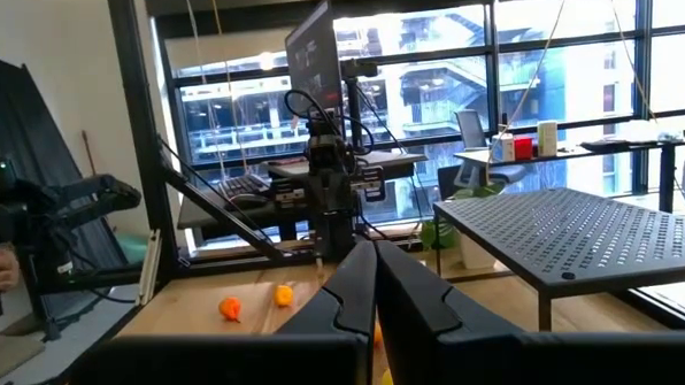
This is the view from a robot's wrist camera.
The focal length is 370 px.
Input: Work out how far the spot at column 239, row 56 is from the spot at column 586, row 101. Give it in feet.
Output: 10.7 ft
Input: From where the camera is, is the spot at column 586, row 101 the more distant one compared to the spot at column 205, row 295?
Output: Yes
Input: Please report the distance between the lens and the spot at column 667, row 161. Give it in feet.
Output: 8.2 ft
Input: What's the camera's distance to the spot at column 409, row 138 in feet?
Output: 12.0 ft
Input: For this image, determine the depth of the spot at column 639, row 6. Give it in feet.
Output: 11.0 ft
